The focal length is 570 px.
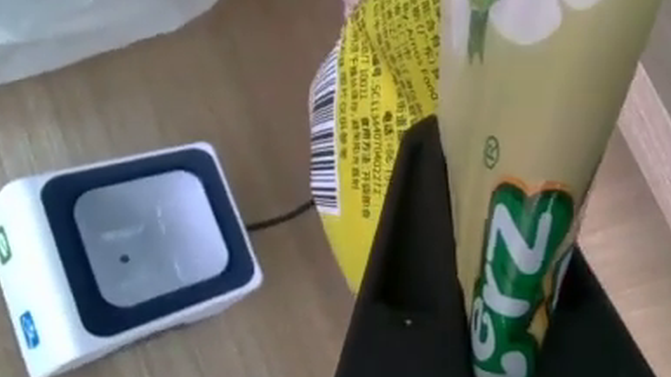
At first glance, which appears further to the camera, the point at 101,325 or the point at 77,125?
the point at 77,125

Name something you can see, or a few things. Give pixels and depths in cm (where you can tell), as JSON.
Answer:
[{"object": "scanner", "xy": [124, 251], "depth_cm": 28.3}, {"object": "packet", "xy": [546, 49]}]

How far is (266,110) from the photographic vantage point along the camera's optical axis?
17.15 inches

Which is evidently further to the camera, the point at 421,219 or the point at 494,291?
the point at 421,219

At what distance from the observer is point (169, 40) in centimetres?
41.7

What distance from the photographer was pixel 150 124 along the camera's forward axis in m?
0.384

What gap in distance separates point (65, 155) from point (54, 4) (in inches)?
3.39

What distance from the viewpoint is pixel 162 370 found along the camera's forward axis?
33.5 centimetres

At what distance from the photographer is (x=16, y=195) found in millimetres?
277

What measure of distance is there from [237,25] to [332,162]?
34.8 cm

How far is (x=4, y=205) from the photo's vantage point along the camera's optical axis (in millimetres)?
283

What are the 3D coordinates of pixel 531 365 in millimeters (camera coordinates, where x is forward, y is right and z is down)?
(69, 24, 22)

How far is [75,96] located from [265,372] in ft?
0.682

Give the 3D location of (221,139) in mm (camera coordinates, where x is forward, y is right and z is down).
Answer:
(406, -79, -35)

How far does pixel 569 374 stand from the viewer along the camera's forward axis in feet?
0.233

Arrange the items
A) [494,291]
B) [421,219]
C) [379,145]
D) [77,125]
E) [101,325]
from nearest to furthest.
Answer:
[494,291]
[421,219]
[379,145]
[101,325]
[77,125]

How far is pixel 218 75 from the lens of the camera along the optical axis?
426 mm

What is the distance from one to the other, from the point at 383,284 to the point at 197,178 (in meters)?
0.241
